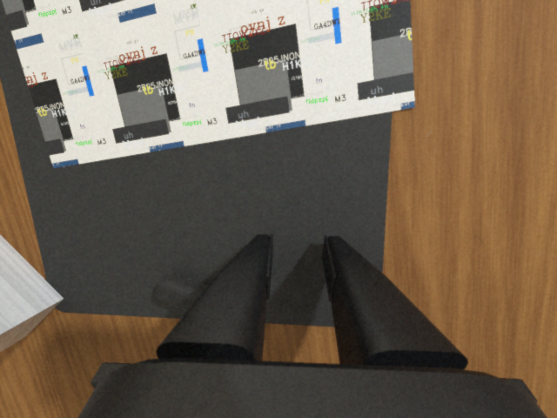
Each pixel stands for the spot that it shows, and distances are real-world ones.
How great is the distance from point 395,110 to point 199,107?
102 millimetres

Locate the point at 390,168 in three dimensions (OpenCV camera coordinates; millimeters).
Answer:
(59, -21, 128)

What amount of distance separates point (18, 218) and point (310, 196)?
0.632 ft

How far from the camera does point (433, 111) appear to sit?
12.1 cm

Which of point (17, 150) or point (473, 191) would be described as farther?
point (17, 150)

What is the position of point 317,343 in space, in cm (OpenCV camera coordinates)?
(2.4, 8.5, 15.4)

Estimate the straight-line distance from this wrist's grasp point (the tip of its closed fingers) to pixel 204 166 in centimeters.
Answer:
7.0

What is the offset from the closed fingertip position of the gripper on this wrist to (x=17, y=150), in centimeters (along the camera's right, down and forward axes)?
(-17.2, -5.7, 1.6)

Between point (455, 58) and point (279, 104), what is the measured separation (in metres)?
0.09

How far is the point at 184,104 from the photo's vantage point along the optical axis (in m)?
0.13

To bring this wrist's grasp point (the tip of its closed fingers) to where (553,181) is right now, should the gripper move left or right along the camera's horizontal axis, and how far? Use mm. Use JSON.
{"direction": "right", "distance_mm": 126}

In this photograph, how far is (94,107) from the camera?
0.458 feet

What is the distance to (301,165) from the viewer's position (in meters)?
0.13

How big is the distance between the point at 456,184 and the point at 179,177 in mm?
151

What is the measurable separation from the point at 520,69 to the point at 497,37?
0.061 ft

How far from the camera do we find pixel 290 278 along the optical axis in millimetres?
146

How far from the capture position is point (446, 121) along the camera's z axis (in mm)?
121

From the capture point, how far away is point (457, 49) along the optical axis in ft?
0.38

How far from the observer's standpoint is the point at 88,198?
0.498 feet

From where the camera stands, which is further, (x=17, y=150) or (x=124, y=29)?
(x=17, y=150)

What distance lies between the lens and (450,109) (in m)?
0.12

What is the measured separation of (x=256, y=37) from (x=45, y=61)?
0.12 metres

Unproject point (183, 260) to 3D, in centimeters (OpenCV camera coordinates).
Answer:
(-6.0, 3.2, 15.3)
